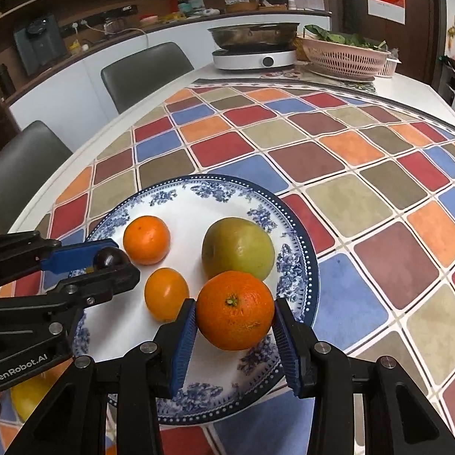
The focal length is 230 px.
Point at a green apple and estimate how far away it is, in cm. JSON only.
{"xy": [238, 248], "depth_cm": 13.3}
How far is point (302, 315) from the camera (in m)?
0.13
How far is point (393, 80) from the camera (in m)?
0.46
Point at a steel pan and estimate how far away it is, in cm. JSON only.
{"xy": [254, 48], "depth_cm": 43.3}
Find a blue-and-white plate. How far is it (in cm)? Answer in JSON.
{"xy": [172, 206], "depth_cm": 21.5}
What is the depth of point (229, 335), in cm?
9.8
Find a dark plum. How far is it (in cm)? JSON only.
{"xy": [109, 257], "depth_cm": 13.3}
